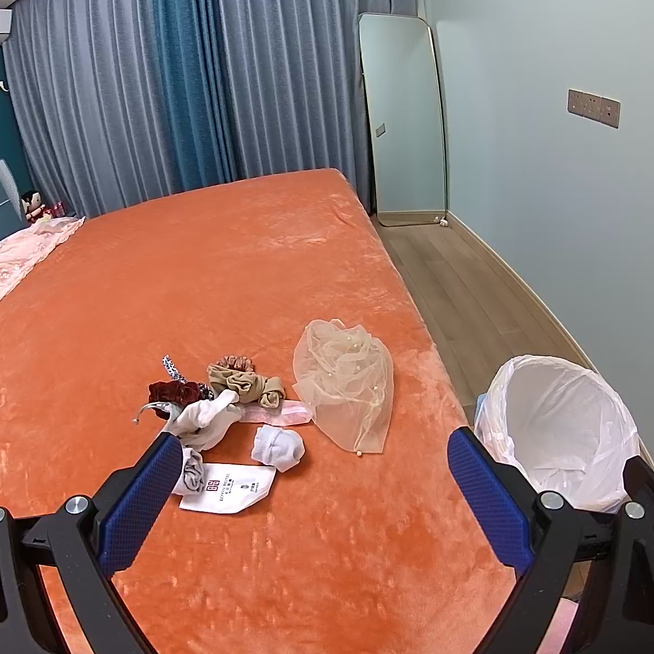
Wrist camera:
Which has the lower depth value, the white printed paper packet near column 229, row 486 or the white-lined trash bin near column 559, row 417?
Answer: The white printed paper packet
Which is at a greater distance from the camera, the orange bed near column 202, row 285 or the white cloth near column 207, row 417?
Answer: The orange bed
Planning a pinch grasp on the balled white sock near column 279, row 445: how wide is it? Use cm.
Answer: Around 5.8 cm
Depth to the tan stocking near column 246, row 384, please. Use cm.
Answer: Around 43.8 cm
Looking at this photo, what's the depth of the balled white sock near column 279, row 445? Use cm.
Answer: Around 36.4 cm
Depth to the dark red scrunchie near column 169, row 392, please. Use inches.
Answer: Around 15.0 in
